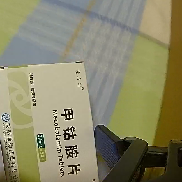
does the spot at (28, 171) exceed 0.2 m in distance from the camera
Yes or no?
no
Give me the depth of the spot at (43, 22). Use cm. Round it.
Maybe 26 cm.
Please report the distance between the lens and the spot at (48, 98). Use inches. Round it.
About 5 in.
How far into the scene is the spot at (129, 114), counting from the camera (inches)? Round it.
Roughly 9 in.
